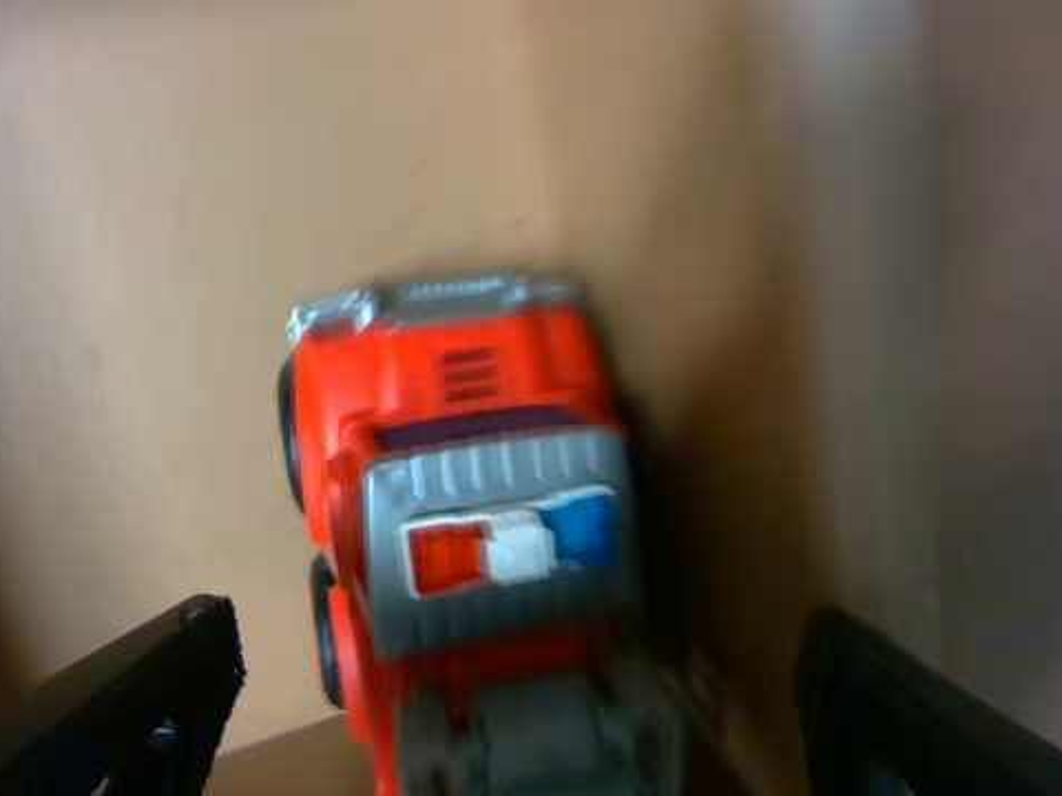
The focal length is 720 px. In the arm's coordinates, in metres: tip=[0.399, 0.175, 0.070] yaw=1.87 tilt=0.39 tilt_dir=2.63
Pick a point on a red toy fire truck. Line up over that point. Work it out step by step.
Red toy fire truck: at (454, 432)
Spot straight below the gripper: (480, 609)
Offset right in the picture ~ -0.002 m
Offset up in the picture ~ 0.025 m
Picture right, in the arm's axes = (cos(yaw), sin(yaw)) = (cos(1.87), sin(1.87)) = (-0.295, 0.956)
Picture up, in the arm's axes = (-sin(yaw), cos(yaw)) = (-0.956, -0.295)
Move = offset right * picture right + offset up * picture up = -0.002 * (-0.295, 0.956) + 0.025 * (-0.956, -0.295) = (-0.023, -0.009) m
Goal = tip + move = (0.399, 0.175) + (-0.023, -0.009) = (0.376, 0.166) m
Distance to move = sqrt((-0.023)**2 + (-0.009)**2) = 0.025 m
Lined up before moving (within 0.02 m)? 0.025 >= 0.02, so no
